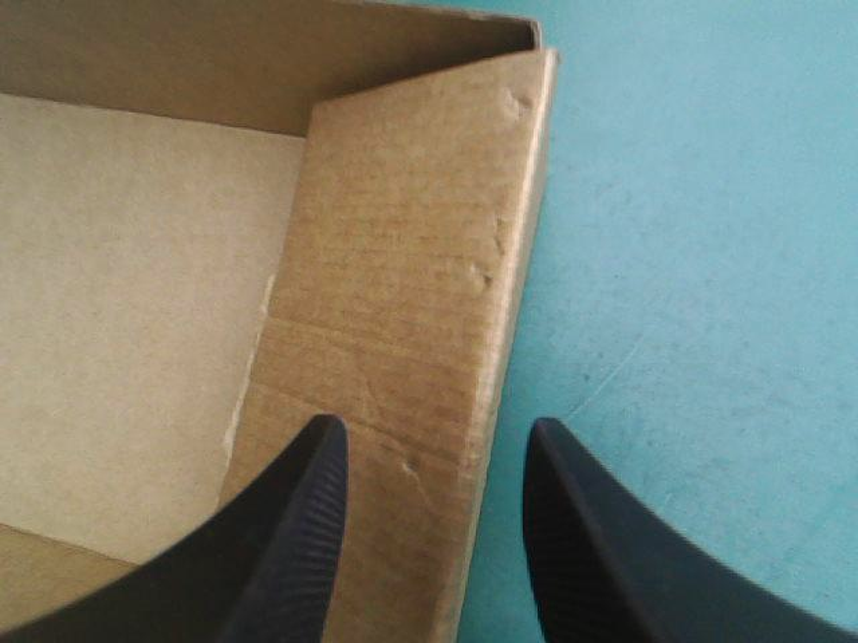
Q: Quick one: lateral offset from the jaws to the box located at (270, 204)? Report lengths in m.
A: left 0.065
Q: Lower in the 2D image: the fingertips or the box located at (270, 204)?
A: the fingertips
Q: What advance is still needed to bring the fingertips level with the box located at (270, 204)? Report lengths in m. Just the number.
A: 0.157
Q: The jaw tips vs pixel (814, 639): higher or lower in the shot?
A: higher
